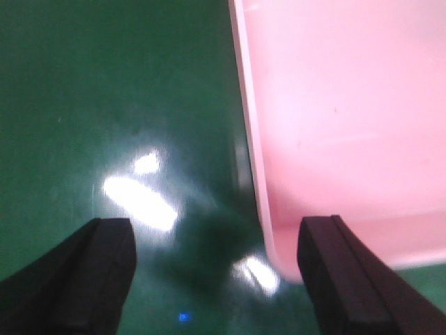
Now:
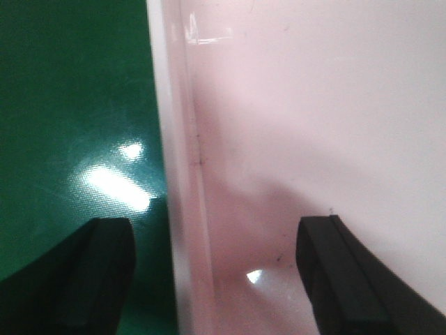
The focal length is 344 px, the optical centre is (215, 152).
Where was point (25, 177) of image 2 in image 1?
[124, 94]
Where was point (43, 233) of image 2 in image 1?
[138, 130]
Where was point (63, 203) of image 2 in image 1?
[150, 110]
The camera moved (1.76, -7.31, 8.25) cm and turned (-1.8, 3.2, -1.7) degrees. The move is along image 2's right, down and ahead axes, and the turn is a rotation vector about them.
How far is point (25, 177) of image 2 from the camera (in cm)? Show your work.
In image 1: (124, 94)
Lens distortion: small
Without the rotation = (124, 94) rotated by (1.8, -3.2, 1.7) degrees = (104, 79)
Disparity in y = 79 − 177 = -98 px
Pixels from centre = 79 − 152 = -73 px
Depth = (focal length × move down − pixels from centre × move ahead) ÷ disparity = (344 × (-7.31) − (-73) × 8.25) ÷ (-98) = (-2514.64 − (-602.25)) ÷ (-98) = -1912.39 ÷ (-98) = 19.5 cm
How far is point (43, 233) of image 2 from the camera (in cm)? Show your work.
In image 1: (138, 130)
Lens distortion: small
Without the rotation = (138, 130) rotated by (1.8, -3.2, 1.7) degrees = (118, 116)
Disparity in y = 116 − 233 = -117 px
Pixels from centre = 116 − 152 = -36 px
Depth = (focal length × move down − pixels from centre × move ahead) ÷ disparity = (344 × (-7.31) − (-36) × 8.25) ÷ (-117) = (-2514.64 − (-297)) ÷ (-117) = -2217.64 ÷ (-117) = 19.0 cm
